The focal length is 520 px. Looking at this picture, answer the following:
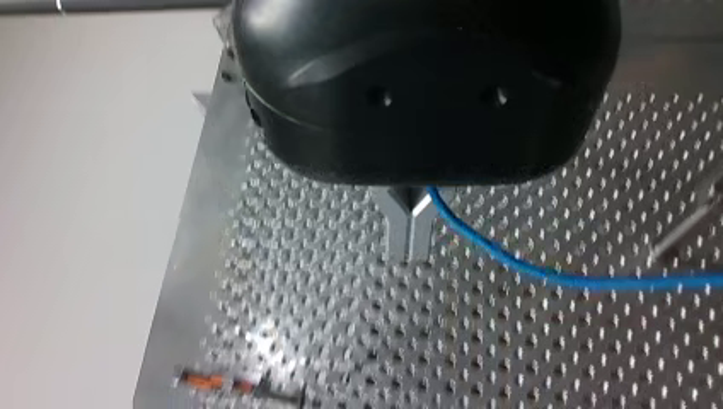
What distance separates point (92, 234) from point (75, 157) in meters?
0.099

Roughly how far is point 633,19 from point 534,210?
23.4 centimetres

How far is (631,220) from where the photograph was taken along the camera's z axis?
0.422m

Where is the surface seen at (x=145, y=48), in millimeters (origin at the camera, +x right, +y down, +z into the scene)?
(-254, -198, 598)

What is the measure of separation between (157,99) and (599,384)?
0.498m

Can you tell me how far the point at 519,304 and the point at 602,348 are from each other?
66mm

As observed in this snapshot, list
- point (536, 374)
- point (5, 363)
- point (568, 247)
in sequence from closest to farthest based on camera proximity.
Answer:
point (536, 374)
point (568, 247)
point (5, 363)

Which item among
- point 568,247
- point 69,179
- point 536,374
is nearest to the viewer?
point 536,374

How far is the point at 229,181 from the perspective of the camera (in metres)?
0.490

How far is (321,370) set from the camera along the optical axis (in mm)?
402

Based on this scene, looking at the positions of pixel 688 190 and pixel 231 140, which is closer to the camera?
pixel 688 190

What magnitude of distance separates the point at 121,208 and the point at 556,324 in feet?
1.331

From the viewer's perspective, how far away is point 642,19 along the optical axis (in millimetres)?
507

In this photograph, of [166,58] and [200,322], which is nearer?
[200,322]

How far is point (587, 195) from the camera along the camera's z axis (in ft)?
1.433

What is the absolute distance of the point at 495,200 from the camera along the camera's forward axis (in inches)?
17.58

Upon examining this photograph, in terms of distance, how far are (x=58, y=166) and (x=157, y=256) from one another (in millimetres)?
169

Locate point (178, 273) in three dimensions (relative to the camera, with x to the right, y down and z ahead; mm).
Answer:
(-167, 47, 458)

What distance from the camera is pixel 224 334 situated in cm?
42.4

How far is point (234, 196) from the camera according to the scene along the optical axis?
1.579ft

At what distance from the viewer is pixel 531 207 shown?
0.439 m

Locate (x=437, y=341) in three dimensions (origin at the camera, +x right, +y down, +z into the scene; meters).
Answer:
(0.055, 0.094, 0.404)

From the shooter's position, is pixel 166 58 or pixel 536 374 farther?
pixel 166 58
